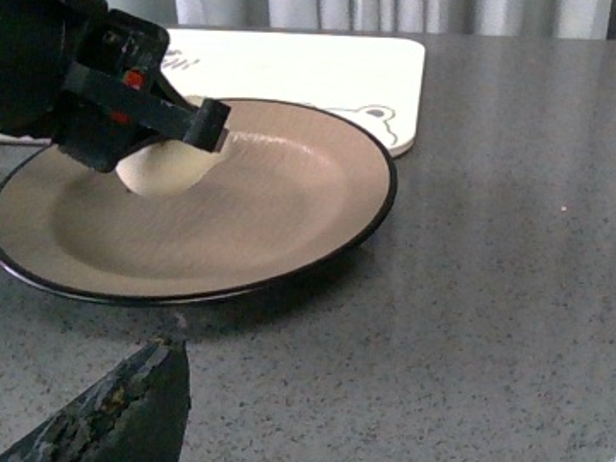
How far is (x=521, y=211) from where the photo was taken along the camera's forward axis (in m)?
0.445

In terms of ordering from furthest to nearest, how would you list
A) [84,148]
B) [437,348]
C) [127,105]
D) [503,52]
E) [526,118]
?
[503,52]
[526,118]
[437,348]
[84,148]
[127,105]

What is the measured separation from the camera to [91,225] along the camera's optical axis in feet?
1.344

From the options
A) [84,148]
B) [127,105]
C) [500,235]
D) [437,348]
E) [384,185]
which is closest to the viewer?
[127,105]

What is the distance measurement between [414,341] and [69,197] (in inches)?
8.65

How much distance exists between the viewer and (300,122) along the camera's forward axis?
0.466m

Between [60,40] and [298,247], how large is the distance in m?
0.159

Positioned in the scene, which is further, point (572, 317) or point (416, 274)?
point (416, 274)

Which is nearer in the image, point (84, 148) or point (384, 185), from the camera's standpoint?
point (84, 148)

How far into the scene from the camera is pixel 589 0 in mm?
736

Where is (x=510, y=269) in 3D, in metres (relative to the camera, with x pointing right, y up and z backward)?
(0.119, -0.023, -0.390)

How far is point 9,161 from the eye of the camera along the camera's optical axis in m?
0.538

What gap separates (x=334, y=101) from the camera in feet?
1.967

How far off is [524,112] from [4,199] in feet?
1.358

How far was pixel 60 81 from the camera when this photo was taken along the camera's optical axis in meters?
0.280

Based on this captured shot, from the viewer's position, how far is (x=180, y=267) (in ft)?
1.242

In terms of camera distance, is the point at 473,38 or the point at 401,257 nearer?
the point at 401,257

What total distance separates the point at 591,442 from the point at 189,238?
237 mm

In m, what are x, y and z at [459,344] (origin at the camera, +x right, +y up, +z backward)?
(0.076, -0.057, -0.339)

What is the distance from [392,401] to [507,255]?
5.39 inches

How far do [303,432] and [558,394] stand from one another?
118 mm

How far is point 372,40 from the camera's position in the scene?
731 mm

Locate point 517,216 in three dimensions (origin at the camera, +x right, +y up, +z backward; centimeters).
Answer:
(13.9, 1.0, -43.8)
